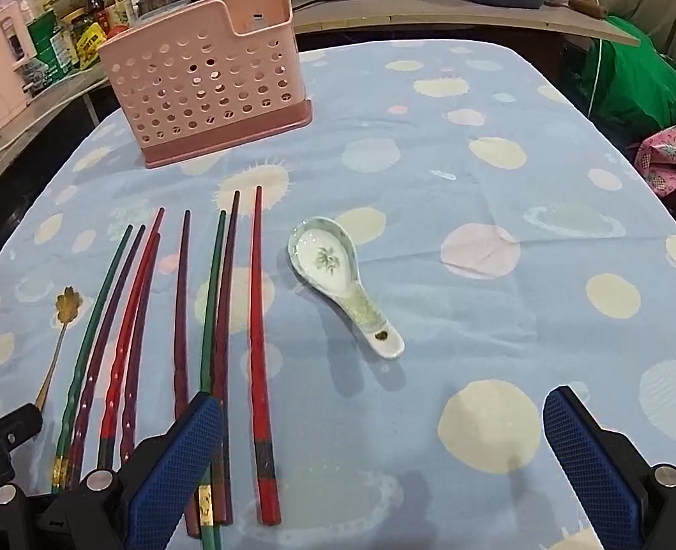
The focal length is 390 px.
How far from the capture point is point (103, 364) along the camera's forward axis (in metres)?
0.221

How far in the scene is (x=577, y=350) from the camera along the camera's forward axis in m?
0.173

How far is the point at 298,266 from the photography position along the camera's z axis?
0.765 feet

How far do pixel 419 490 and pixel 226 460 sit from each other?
9.0 cm

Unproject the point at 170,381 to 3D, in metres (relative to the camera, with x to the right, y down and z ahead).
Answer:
(-0.097, 0.059, 0.205)

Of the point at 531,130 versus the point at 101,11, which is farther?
the point at 101,11

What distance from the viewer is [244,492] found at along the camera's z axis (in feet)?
0.523

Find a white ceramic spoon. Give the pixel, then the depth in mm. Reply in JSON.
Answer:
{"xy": [339, 271], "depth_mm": 231}

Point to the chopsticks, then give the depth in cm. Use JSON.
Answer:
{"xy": [210, 315], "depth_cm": 23.0}

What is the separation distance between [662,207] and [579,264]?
0.118m

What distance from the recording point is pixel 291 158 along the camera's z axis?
0.326m

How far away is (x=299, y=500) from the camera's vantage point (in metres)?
0.154

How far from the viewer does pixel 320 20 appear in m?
0.583

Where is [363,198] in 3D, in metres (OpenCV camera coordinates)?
(0.017, -0.053, 0.275)

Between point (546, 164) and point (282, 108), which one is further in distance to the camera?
point (282, 108)

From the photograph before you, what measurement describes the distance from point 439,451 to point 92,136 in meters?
0.644

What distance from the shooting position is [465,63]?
1.444 feet

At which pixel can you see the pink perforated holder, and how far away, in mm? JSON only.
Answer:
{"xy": [205, 86], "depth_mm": 322}

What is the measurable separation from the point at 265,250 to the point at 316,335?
0.078 metres
